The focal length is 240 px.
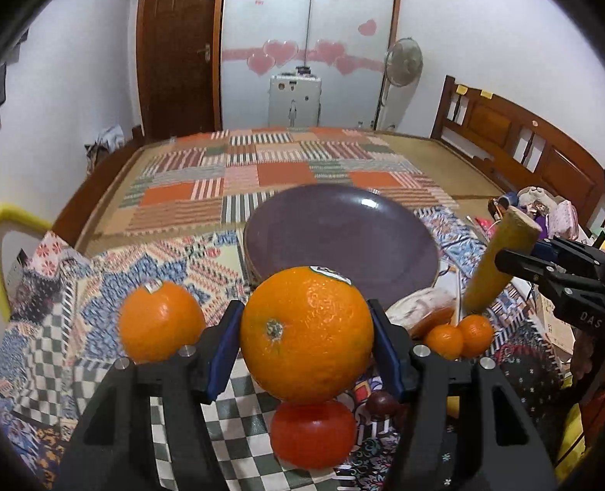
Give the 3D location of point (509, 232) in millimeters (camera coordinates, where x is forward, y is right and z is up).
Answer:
(130, 158, 10)

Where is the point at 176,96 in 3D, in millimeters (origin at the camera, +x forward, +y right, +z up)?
(1879, -1333, 1574)

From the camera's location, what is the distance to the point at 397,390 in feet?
0.21

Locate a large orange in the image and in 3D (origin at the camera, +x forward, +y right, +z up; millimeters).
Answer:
[305, 335], at (82, 1, -33)

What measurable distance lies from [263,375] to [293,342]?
0.02 meters

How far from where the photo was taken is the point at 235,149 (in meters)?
0.92

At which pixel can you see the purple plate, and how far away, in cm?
(343, 234), 26.1 cm

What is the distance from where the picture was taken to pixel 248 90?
162.7 cm

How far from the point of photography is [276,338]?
3.33 inches

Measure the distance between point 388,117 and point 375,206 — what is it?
206.4 centimetres

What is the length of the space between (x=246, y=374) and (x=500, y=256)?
0.21 meters

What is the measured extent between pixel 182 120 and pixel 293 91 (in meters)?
1.45

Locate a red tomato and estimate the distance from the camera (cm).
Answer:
(313, 435), 8.7 cm

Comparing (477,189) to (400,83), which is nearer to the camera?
(477,189)

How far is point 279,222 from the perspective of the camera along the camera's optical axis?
0.26 m

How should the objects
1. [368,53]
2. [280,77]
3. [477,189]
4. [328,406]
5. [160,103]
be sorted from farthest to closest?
[160,103], [368,53], [280,77], [477,189], [328,406]

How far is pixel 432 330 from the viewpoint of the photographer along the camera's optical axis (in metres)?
0.15

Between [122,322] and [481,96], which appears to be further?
[481,96]

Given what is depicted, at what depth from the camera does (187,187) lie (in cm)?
68.0

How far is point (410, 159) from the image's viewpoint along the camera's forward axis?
1.00 metres
